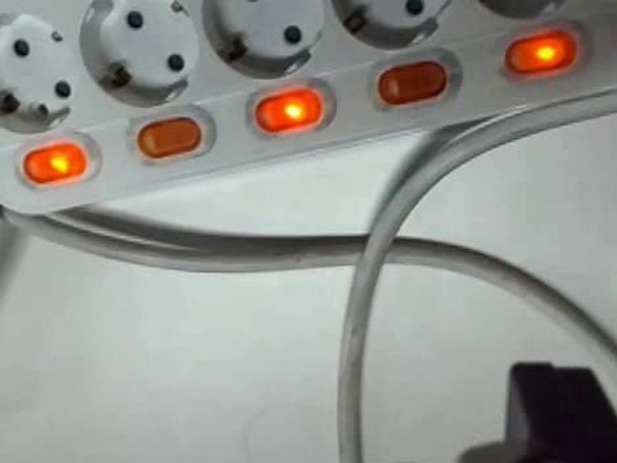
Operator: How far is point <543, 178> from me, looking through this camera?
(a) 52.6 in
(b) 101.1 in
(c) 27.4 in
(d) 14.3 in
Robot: d
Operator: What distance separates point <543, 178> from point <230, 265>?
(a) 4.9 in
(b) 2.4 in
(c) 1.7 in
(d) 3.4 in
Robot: a
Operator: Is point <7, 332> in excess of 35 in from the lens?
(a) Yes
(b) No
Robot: b
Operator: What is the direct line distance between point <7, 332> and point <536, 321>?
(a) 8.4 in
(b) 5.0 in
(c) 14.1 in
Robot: a
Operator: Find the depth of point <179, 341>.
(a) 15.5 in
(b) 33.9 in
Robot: a
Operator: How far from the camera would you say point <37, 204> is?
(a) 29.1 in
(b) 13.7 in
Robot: b
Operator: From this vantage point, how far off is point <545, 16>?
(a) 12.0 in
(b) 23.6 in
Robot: a
